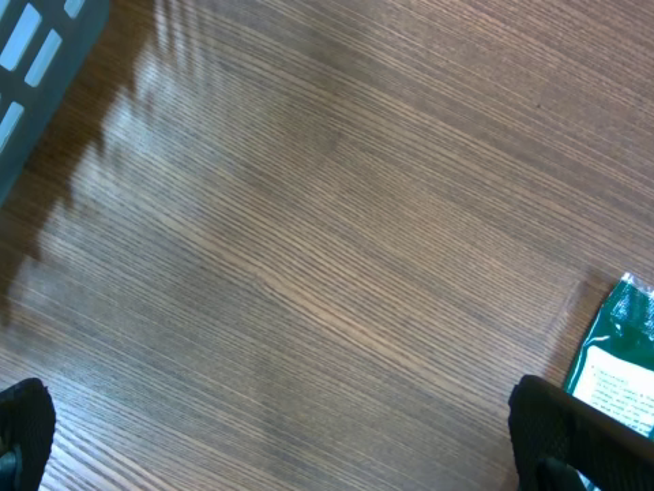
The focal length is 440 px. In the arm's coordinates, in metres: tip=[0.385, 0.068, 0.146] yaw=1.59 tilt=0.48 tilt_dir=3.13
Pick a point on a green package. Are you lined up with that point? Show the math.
Green package: pixel (645, 367)
Going straight down, the gripper lands at: (277, 311)
Error right in the image ≈ 0.211 m
Error up in the image ≈ -0.030 m
Image right, in the arm's axes = (cos(yaw), sin(yaw)) = (cos(1.59), sin(1.59)) = (-0.019, 1.000)
Image up, in the arm's axes = (-sin(yaw), cos(yaw)) = (-1.000, -0.019)
Move = error right * image right + error up * image up = 0.211 * (-0.019, 1.000) + (-0.030) * (-1.000, -0.019) = (0.026, 0.212) m
New position = tip + move = (0.385, 0.068) + (0.026, 0.212) = (0.411, 0.280) m
Length of the move = sqrt(0.026^2 + 0.212^2) = 0.214 m
Lined up (within 0.02 m)? 0.214 >= 0.02, so no
